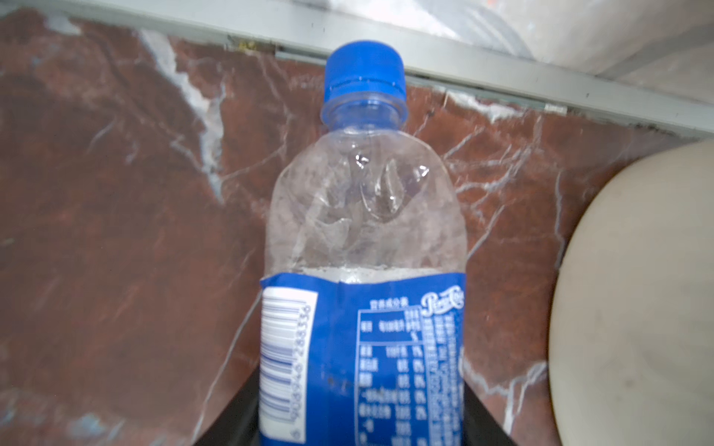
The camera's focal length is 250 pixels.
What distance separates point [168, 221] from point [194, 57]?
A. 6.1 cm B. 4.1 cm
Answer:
A
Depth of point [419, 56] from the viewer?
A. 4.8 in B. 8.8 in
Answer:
A
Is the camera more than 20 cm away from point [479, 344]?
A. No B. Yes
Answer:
A
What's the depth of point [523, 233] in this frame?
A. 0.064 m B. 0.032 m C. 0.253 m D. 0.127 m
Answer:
D
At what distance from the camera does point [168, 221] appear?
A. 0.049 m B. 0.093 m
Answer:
B
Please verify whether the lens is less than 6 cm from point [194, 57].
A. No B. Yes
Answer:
A
